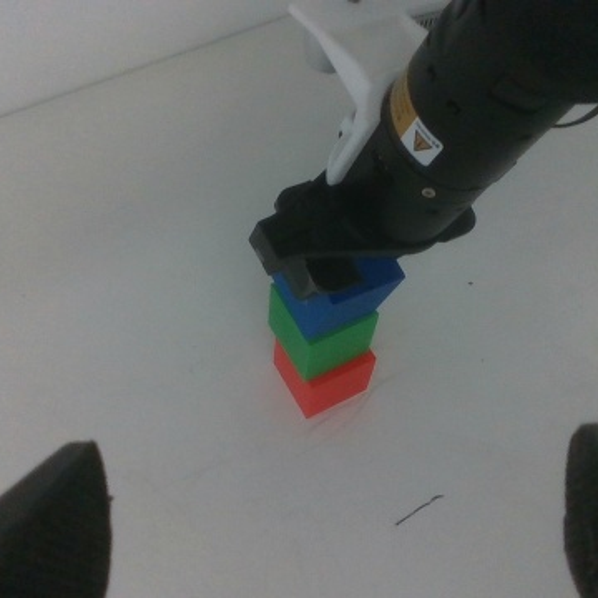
The approach-axis offset between the TCP and the green cube is 31.1 cm.
The lateral move that lines the hand up with the green cube is 0.2 cm left.
